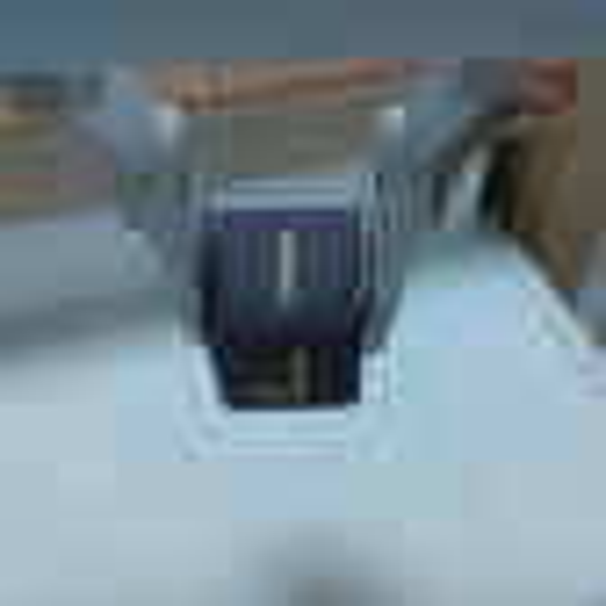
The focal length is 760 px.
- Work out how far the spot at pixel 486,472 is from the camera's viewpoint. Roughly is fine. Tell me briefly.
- Around 298 mm.
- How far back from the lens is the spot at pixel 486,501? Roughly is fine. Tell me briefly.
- Roughly 289 mm.
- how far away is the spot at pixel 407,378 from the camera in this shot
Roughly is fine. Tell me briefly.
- Approximately 331 mm.
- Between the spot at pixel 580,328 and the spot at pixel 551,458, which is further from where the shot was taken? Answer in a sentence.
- The spot at pixel 580,328 is more distant.
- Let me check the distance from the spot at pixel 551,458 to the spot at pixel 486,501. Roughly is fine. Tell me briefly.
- Approximately 35 mm.
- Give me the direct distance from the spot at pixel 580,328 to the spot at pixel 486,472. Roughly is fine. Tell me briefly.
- Roughly 98 mm in a straight line.
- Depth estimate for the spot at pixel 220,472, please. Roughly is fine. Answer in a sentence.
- I'd estimate 297 mm.
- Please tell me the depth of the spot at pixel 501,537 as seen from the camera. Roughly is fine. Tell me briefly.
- Looks like 279 mm.
